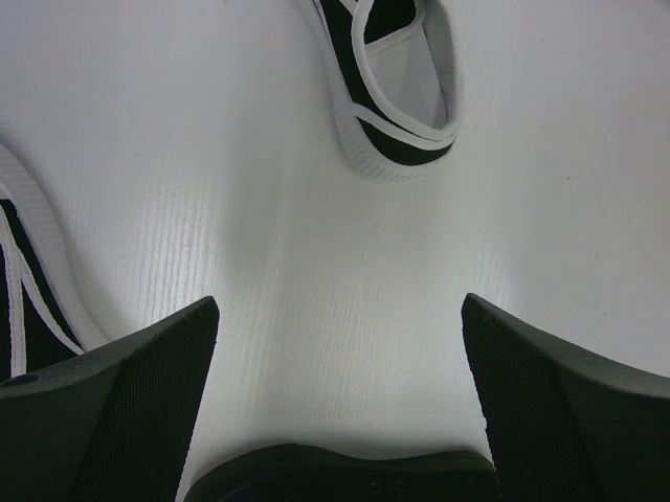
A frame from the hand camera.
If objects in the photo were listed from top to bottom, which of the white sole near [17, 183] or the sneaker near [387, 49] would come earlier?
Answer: The sneaker
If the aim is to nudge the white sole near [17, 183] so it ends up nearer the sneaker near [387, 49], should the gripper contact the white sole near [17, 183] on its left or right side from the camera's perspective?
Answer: Left
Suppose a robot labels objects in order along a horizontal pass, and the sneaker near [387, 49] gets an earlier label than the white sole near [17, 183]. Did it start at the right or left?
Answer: Right
